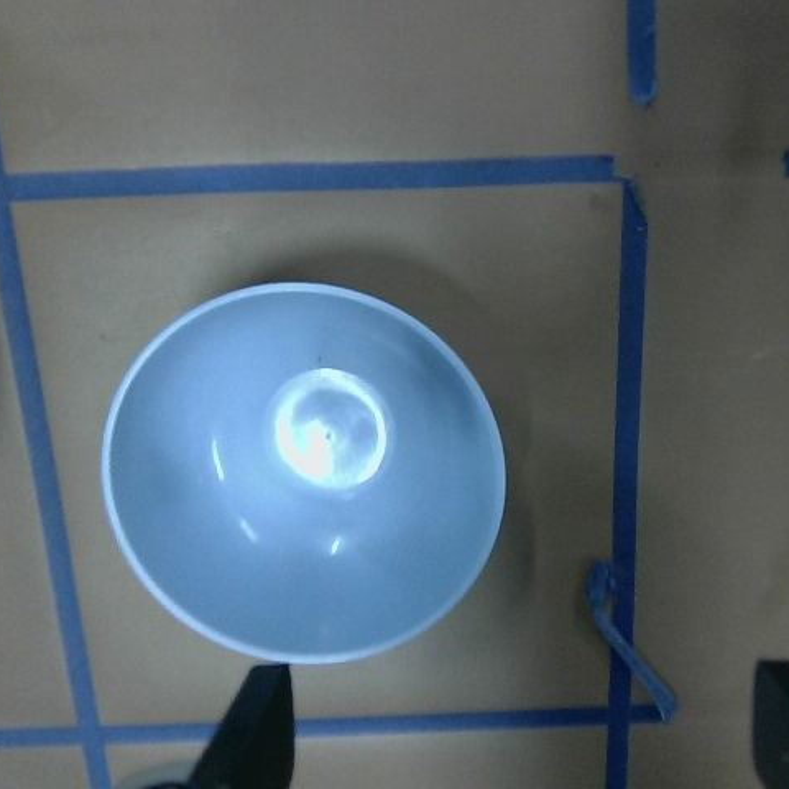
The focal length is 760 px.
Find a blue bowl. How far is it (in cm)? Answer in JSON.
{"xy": [304, 451], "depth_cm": 30.9}
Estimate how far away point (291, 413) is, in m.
0.304
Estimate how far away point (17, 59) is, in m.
0.269
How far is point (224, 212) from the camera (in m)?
0.285
